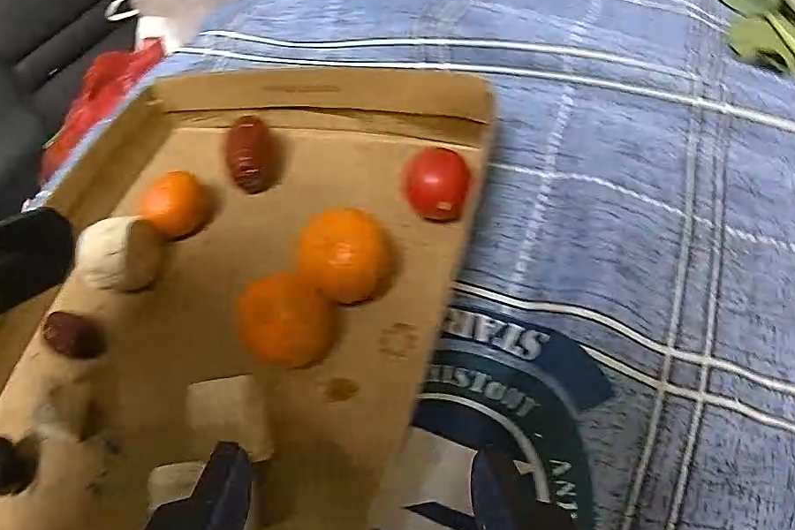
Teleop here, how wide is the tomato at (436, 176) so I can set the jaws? About 2.7 cm, judging by the image.
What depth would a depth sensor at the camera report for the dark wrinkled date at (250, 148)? 25.1 cm from the camera.
